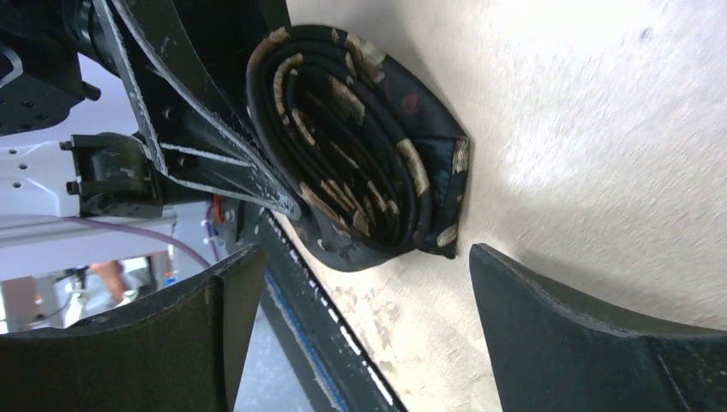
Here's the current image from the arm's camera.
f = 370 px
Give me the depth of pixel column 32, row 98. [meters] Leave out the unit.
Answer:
0.225
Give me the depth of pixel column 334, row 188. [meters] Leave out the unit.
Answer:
0.156
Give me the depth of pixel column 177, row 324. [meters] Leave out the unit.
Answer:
0.082
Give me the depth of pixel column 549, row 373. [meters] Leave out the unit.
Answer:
0.084
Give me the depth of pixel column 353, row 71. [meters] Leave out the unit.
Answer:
0.171
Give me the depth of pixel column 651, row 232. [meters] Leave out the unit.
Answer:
0.115
